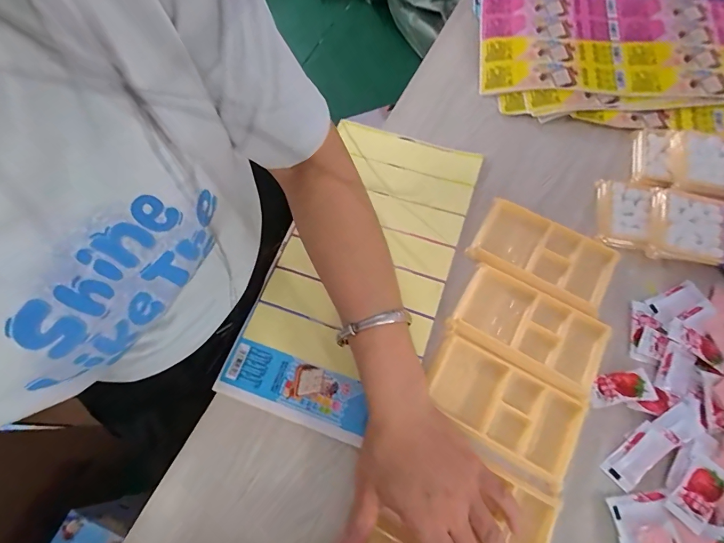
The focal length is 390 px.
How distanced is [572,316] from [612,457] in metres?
0.124

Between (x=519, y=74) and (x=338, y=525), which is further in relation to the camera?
(x=519, y=74)

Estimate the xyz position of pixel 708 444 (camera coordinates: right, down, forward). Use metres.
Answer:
(0.298, 0.149, 0.333)

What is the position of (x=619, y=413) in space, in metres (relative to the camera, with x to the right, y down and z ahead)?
(0.230, 0.127, 0.346)

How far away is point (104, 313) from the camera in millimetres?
240

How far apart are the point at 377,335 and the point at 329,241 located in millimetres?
82

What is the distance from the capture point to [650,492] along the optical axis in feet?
1.052

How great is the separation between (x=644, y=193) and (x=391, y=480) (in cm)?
39.1

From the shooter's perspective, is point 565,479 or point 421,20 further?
point 421,20

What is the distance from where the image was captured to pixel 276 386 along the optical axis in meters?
0.355

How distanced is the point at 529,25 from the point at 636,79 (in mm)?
150

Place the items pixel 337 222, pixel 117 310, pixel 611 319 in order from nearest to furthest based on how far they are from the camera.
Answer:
pixel 117 310, pixel 337 222, pixel 611 319

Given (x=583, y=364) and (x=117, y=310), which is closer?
(x=117, y=310)

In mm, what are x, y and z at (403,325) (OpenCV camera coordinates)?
(34, 44, 313)

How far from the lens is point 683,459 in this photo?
32.8 centimetres

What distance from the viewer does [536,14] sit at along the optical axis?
0.516 m

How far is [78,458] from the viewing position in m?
0.685

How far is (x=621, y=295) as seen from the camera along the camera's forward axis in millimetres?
392

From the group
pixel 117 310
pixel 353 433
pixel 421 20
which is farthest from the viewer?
pixel 421 20

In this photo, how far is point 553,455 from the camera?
12.79 inches

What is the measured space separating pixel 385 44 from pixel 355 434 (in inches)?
67.36

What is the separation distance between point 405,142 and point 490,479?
35.4cm

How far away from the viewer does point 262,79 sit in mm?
249
